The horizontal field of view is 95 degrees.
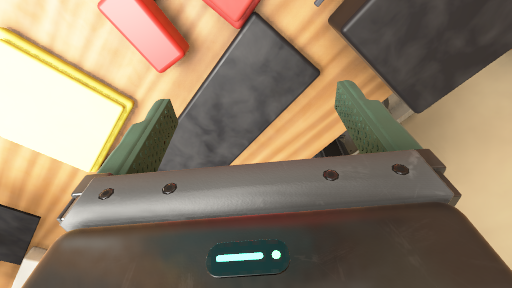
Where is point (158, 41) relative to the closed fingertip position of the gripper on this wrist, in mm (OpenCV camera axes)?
(-145, -125, 189)

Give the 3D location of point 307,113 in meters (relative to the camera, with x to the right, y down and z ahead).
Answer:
(0.108, -0.064, 0.493)

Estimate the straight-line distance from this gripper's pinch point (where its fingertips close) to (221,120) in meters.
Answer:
0.324

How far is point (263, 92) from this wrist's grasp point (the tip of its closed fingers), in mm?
288

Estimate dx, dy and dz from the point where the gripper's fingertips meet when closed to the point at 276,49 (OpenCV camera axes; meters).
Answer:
(0.036, -0.130, 0.232)

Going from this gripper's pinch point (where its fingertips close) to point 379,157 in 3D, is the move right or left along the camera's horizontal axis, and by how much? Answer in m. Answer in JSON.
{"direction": "right", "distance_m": 0.041}

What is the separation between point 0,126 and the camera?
18.09 inches

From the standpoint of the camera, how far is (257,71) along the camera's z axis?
41.6 cm

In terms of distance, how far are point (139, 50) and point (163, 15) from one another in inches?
2.58

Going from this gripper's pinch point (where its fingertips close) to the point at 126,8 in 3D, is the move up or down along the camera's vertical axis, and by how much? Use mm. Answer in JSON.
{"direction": "up", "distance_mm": 159}

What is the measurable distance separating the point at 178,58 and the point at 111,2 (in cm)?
10.7

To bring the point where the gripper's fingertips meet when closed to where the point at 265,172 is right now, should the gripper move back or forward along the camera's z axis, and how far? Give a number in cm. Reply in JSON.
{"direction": "back", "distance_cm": 8.6}

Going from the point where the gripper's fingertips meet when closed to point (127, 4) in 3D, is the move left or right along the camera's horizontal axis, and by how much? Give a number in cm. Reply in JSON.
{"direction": "left", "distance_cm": 17.4}

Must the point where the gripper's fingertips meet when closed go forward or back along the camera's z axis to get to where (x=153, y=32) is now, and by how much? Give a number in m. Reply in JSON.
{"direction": "forward", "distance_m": 0.182}

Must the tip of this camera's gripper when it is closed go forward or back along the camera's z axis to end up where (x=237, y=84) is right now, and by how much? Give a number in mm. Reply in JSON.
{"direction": "forward", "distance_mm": 269}

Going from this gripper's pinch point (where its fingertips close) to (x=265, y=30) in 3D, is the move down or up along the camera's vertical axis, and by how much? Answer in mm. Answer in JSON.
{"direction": "up", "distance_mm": 153}

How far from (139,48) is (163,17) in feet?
0.196

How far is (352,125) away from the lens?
13.2 centimetres

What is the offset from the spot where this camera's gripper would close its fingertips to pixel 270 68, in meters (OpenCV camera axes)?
(0.027, -0.105, 0.251)

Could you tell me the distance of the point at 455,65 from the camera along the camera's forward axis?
13.93 inches
